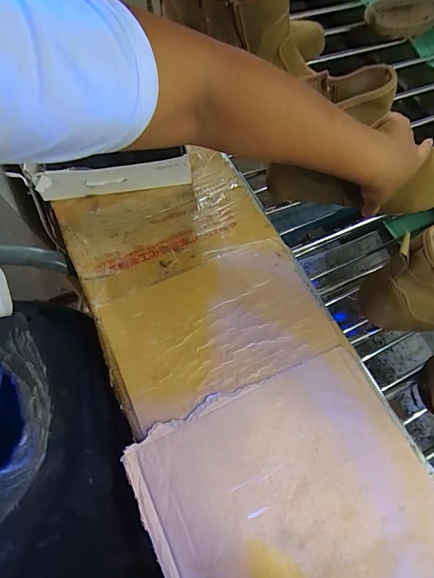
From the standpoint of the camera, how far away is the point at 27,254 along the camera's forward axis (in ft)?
1.455

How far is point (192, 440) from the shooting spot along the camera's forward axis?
318 mm

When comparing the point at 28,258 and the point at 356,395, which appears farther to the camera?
the point at 28,258

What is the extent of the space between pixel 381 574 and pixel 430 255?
271 mm

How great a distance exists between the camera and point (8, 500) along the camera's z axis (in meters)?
0.248

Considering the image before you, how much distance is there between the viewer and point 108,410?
0.424m

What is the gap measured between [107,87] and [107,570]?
49.8 centimetres

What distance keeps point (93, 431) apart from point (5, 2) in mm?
392

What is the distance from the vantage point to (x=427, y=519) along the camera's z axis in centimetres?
28.7

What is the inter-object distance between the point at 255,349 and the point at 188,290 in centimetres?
9.9

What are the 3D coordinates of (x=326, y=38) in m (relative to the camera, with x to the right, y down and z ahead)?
(0.217, -0.493, 0.687)

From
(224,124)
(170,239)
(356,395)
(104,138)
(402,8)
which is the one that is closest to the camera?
(104,138)

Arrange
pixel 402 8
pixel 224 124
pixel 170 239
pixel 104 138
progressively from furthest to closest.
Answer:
pixel 402 8 > pixel 170 239 > pixel 224 124 > pixel 104 138

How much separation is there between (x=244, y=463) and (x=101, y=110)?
30.4cm

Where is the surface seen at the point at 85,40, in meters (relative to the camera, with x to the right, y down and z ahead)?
(-0.074, -0.140, 0.204)

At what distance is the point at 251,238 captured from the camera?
0.429 metres

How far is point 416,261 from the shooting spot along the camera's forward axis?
311 mm

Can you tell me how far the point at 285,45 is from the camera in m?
0.479

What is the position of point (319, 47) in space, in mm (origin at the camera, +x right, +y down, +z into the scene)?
(200, -463, 671)

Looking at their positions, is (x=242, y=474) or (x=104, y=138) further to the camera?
(x=242, y=474)

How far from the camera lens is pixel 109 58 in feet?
0.718

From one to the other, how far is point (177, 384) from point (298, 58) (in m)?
0.501

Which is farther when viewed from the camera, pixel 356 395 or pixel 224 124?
pixel 356 395
